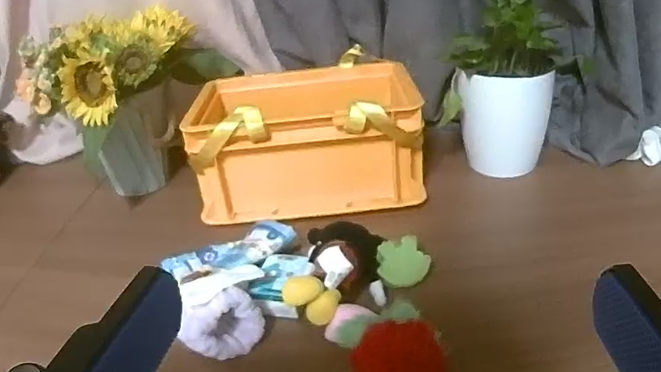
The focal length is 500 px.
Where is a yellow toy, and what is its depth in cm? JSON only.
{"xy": [315, 293], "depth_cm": 42.1}
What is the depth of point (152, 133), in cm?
65.9
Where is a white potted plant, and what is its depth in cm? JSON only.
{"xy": [505, 102], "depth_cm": 63.5}
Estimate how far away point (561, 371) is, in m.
0.38
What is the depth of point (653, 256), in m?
0.51
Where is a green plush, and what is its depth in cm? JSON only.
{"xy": [404, 263], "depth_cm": 49.3}
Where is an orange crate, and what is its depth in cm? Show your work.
Location: (311, 144)
Edge pixels: (187, 157), (424, 129)
Size in the image = sqrt((424 - 187)^2 + (157 - 129)^2) = 239 px
Physical size: about 28.3 cm
Depth = focal length * physical size / size in the image = 500 * 28.3 / 239 = 59.2 cm
